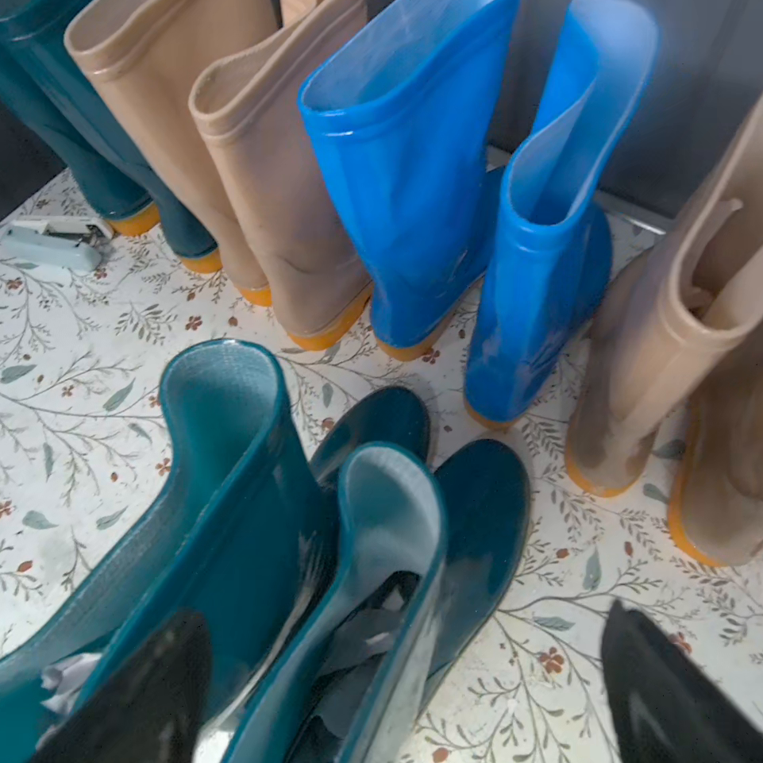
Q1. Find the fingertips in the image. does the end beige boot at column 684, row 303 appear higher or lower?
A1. higher

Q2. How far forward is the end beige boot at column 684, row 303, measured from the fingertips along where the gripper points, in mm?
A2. 141

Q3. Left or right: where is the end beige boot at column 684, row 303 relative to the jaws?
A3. right

